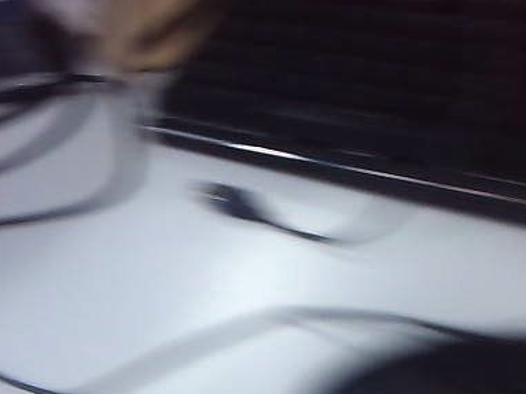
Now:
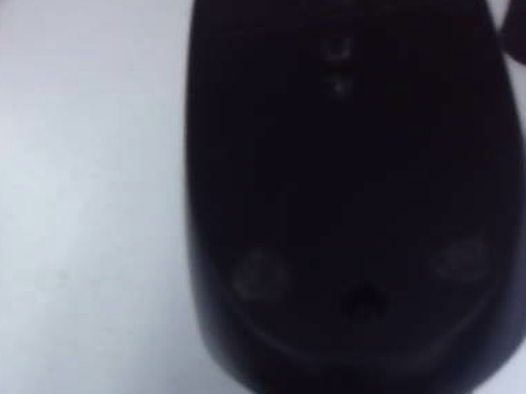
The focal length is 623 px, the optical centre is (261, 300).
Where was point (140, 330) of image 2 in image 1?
out of view
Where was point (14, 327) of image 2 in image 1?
out of view
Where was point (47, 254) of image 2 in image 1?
out of view
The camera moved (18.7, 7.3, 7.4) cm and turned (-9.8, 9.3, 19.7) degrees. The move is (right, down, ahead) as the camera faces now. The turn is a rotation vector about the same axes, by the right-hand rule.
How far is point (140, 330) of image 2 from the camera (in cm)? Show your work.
In image 1: out of view, so can't triangulate
Estimated depth ≈ 13.0 cm
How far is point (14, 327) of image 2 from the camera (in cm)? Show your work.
In image 1: out of view, so can't triangulate
Estimated depth ≈ 13.6 cm
